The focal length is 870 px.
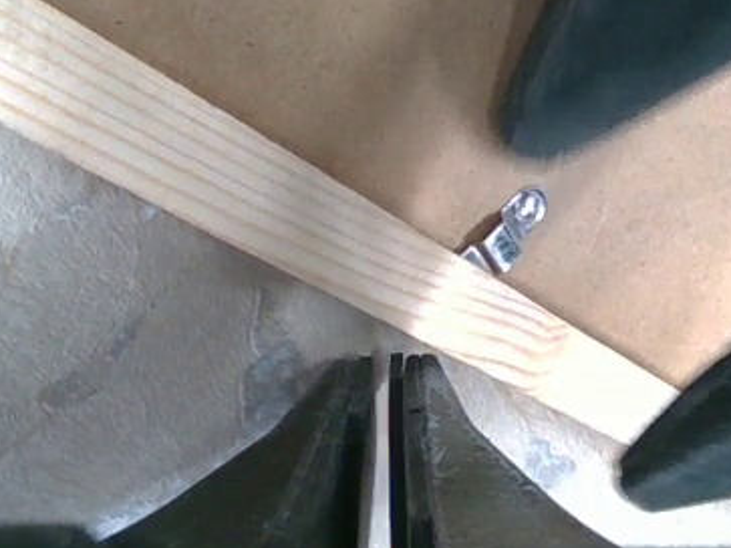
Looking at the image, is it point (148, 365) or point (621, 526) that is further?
point (621, 526)

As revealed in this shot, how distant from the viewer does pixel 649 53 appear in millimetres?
122

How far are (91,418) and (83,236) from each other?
0.03 meters

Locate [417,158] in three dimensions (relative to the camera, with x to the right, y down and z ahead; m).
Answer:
(0.008, -0.018, 0.135)

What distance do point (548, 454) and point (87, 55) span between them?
12.3 centimetres

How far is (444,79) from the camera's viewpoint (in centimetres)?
13.2

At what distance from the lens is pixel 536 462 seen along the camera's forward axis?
17.7 centimetres

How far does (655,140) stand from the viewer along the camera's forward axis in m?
0.16

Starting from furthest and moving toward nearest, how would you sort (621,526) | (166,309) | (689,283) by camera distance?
(621,526) → (689,283) → (166,309)

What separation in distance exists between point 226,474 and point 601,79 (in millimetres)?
76

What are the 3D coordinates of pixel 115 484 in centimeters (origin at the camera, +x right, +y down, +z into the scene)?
(-3.8, 3.2, 13.8)

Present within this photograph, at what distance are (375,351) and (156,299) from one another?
41 mm

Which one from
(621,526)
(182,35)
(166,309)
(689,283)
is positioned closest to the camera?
(182,35)

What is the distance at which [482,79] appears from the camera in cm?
13.6

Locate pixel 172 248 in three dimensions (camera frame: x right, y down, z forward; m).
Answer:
(-0.028, -0.004, 0.129)

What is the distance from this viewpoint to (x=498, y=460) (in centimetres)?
9.6

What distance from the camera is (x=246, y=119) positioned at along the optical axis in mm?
119

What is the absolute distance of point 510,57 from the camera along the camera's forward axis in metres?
0.14

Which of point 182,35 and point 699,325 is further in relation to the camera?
point 699,325

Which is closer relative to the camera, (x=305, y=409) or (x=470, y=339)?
(x=305, y=409)

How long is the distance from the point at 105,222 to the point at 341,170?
0.03 metres

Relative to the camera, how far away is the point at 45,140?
97mm

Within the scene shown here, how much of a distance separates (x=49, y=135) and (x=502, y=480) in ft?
0.20
